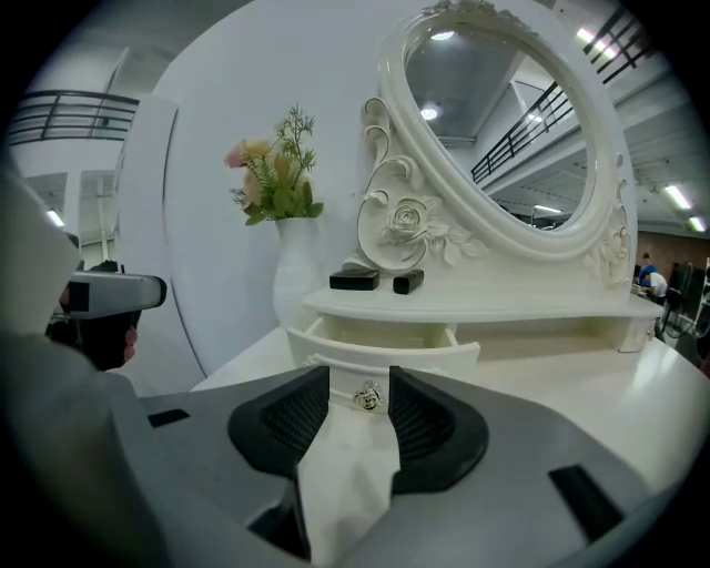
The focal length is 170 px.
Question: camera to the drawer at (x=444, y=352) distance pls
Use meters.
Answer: That's 0.113 m.

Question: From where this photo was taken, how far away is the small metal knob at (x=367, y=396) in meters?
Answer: The depth is 0.121 m.

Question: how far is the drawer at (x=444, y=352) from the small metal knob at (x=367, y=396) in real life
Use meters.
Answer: Just about 0.070 m.

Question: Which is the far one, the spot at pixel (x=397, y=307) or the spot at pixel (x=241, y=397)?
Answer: The spot at pixel (x=397, y=307) is the farther one.

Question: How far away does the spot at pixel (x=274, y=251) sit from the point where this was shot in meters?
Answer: About 0.383 m from the camera.

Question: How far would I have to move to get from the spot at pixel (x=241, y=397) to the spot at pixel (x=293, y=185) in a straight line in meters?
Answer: roughly 0.254 m

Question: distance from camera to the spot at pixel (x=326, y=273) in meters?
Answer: Approximately 0.343 m.

